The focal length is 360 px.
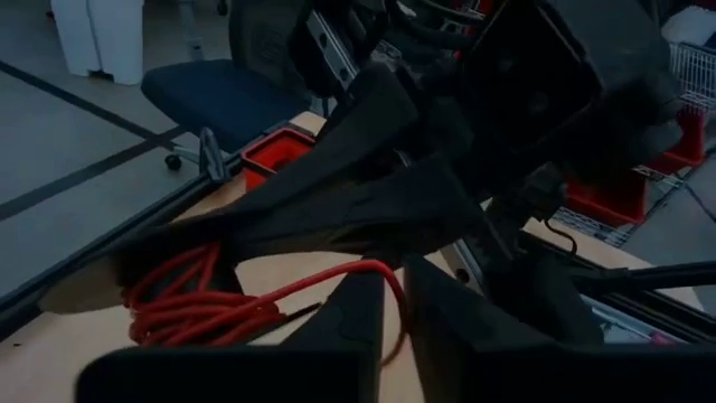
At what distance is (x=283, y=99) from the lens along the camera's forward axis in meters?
1.316

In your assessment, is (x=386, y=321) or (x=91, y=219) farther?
(x=91, y=219)

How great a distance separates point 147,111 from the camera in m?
1.970

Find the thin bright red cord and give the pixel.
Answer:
[184, 308]

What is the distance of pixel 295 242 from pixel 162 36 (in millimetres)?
3229

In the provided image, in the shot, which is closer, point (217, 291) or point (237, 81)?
point (217, 291)

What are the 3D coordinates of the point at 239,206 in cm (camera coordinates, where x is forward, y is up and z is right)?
(10.4, -0.1, -3.5)

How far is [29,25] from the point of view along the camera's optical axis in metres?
2.336

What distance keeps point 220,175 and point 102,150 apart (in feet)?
5.111

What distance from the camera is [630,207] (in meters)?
1.760

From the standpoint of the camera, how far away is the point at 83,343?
0.286 m

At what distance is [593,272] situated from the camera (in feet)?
1.600

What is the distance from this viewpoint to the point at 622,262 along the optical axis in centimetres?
59.0

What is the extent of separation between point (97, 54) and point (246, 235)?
2526 millimetres

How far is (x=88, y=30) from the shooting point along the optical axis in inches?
75.40

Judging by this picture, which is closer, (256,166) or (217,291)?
(217,291)

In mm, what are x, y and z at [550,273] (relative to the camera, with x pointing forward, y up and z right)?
(128, -25, 68)

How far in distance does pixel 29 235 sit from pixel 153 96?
0.630 meters
